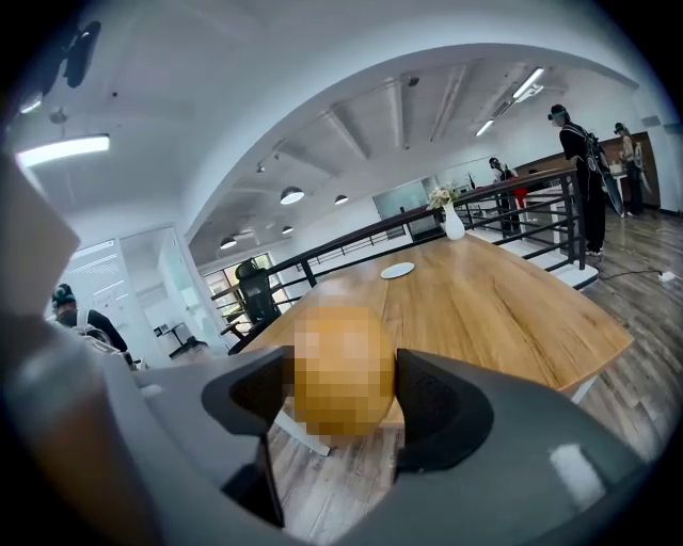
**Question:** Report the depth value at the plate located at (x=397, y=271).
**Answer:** Approx. 27.3 inches

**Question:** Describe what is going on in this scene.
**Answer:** A gripper holds a pixelated, orange-yellow object in front of a wooden table with a white vase of flowers and a flat white round item on it. Behind the table there is a dark railing, and several people wearing gear on their heads and backs are around the bright indoor space.

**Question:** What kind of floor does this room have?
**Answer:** A grayish wood-look plank floor.

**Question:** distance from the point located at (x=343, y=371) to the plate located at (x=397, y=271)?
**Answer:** Approx. 26.0 inches

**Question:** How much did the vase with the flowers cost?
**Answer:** I can't tell the vase's price from the photo.

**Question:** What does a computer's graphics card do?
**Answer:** It processes and renders the images shown on the screen.

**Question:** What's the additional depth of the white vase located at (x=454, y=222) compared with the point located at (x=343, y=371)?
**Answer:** Approx. 27.3 inches

